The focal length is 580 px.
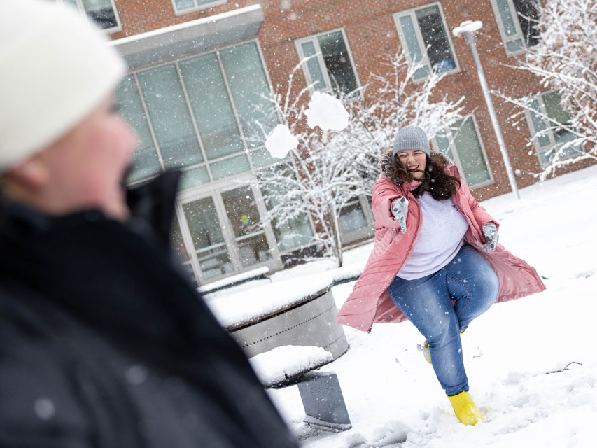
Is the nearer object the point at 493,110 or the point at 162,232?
the point at 162,232

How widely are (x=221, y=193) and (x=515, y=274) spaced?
40.2 feet

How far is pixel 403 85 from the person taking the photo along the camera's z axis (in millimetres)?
14276

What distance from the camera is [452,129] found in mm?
17163

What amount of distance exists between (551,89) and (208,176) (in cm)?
1055

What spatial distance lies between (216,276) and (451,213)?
40.2 ft

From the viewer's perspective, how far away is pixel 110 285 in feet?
2.05

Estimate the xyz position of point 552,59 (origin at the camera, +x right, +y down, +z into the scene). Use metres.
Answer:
(4.13, -2.67, 9.38)

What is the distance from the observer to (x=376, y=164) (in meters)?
12.1

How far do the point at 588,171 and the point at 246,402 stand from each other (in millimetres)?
17548

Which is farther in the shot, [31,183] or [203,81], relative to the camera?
[203,81]

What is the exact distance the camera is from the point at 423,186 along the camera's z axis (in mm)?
3577

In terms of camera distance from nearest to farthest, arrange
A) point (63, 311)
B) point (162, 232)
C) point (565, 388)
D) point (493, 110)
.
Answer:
point (63, 311)
point (162, 232)
point (565, 388)
point (493, 110)

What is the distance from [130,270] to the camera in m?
0.65

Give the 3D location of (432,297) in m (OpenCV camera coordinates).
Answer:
(0.80, 0.44, 3.45)

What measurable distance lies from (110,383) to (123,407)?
29mm

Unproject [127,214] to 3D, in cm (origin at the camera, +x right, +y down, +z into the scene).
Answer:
(-23, -1, 78)

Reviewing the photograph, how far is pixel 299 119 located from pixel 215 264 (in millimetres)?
4469

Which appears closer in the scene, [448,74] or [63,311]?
[63,311]

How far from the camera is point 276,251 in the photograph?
50.5ft

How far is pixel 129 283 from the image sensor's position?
0.64 meters

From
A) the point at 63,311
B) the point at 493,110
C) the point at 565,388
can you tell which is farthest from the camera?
the point at 493,110

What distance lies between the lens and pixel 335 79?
54.1ft
